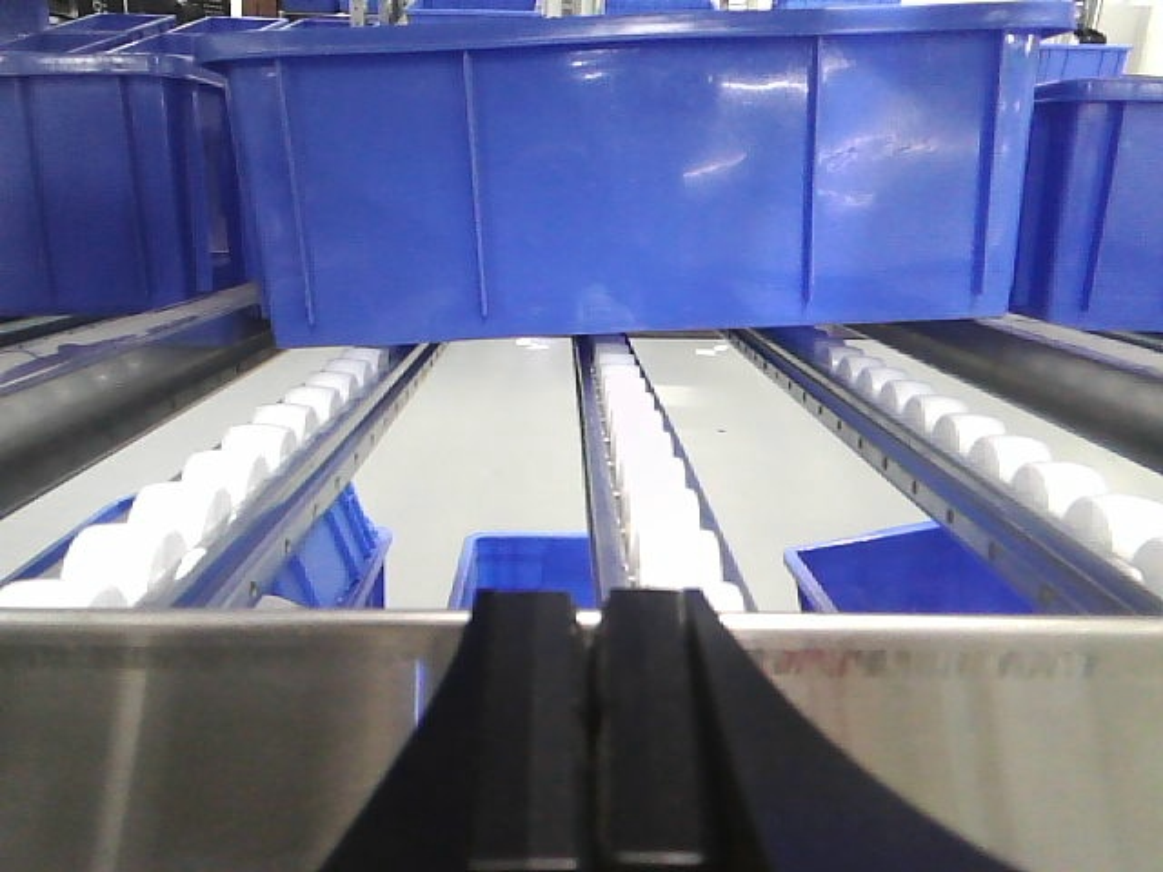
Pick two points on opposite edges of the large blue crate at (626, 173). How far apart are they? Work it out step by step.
Real span ≈ 42.9 cm
Opposite edges: (252, 190), (1024, 155)
Span in the image = √((1024 - 252)² + (190 - 155)²) = 773 px
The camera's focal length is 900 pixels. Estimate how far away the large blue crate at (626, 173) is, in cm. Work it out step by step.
Depth = focal length × real span / span in the image = 900 × 42.9 / 773 = 49.9 cm
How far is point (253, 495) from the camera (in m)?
0.317
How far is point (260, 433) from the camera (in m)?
0.353
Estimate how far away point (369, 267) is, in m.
0.521
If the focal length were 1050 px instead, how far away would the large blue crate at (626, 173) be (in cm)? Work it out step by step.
Depth = focal length × real span / span in the image = 1050 × 42.9 / 773 = 58.3 cm
